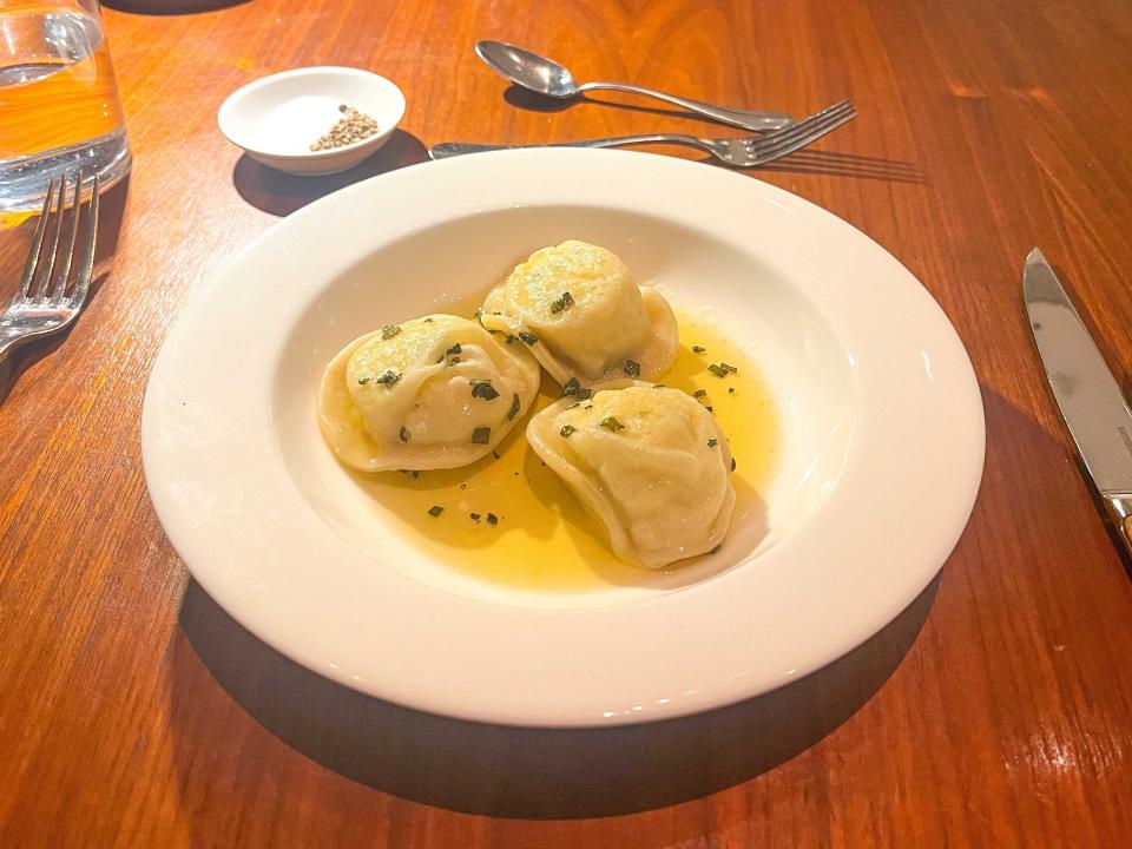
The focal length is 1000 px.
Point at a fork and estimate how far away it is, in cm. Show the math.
Position in the image: (711, 146)
Edges: (428, 153), (853, 114)
Span in the image = √((853 − 428)² + (153 − 114)²) = 427 px
Real span ≈ 17.7 cm
Distance = focal length × real span ÷ span in the image = 1000 × 17.7 ÷ 427 = 41.5 cm
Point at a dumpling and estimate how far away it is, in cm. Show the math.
Position in the image: (425, 395)
Edges: (318, 416), (538, 372)
Span in the image = √((538 − 318)² + (416 − 372)²) = 224 px
Real span ≈ 7.1 cm
Distance = focal length × real span ÷ span in the image = 1000 × 7.1 ÷ 224 = 31.7 cm
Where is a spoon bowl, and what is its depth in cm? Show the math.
Position in the image: (528, 70)
Edges: (475, 45), (580, 92)
Span in the image = √((580 − 475)² + (92 − 45)²) = 115 px
Real span ≈ 5.2 cm
Distance = focal length × real span ÷ span in the image = 1000 × 5.2 ÷ 115 = 45.2 cm
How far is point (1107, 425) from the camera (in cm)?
29.8
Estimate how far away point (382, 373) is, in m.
0.313
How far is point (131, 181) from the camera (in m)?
0.403
